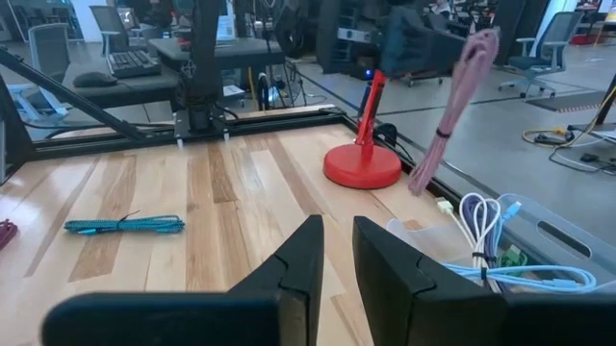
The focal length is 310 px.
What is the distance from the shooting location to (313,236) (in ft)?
0.285

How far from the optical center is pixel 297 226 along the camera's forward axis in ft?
1.497

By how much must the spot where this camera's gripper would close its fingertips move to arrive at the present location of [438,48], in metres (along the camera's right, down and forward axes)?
(0.096, -0.122, 0.145)

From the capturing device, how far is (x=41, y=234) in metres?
0.438

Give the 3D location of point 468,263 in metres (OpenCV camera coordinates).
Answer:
(0.197, 0.111, 0.381)

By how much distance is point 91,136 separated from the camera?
27.97 inches

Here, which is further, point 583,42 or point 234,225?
point 583,42

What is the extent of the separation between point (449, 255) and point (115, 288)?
40.7 centimetres

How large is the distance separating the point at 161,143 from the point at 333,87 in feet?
12.383

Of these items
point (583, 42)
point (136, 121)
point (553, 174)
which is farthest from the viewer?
point (583, 42)

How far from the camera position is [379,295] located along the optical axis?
0.255 ft

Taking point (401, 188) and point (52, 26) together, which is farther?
point (52, 26)

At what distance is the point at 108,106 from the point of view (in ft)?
3.063

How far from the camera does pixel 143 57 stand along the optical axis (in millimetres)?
1226

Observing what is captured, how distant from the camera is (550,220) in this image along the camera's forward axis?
33.7cm

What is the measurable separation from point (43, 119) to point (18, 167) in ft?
7.565

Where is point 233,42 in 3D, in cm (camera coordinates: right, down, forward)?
(-30.4, -53.2, 125.8)

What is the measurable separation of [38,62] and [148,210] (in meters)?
2.532

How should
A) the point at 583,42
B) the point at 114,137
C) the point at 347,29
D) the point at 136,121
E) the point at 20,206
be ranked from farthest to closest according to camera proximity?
1. the point at 583,42
2. the point at 136,121
3. the point at 114,137
4. the point at 20,206
5. the point at 347,29

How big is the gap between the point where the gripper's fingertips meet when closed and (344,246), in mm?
322

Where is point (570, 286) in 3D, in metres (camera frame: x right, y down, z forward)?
(0.225, 0.097, 0.264)

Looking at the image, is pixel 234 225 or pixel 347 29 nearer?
pixel 347 29

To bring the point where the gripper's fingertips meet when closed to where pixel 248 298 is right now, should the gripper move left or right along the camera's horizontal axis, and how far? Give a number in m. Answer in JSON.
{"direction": "left", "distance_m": 0.017}

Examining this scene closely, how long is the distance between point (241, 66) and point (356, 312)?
39.47 inches

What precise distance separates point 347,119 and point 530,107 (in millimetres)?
3802

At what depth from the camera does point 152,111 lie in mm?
979

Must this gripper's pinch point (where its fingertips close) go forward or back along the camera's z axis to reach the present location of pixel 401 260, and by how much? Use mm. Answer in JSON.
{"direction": "back", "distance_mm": 38}
